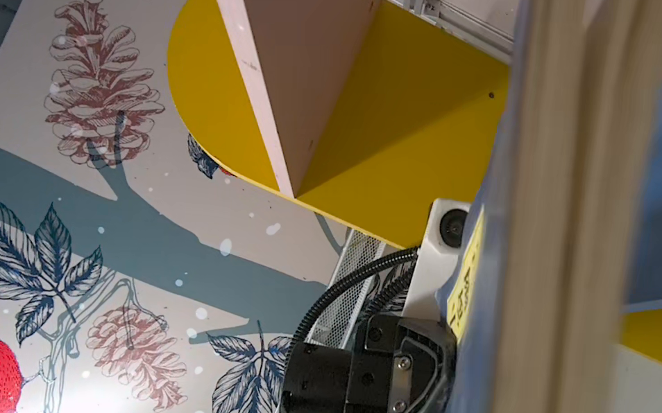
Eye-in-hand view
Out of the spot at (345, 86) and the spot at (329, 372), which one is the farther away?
spot at (345, 86)

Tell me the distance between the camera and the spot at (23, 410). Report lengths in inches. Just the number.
30.8

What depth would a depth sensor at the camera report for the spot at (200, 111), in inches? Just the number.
17.2

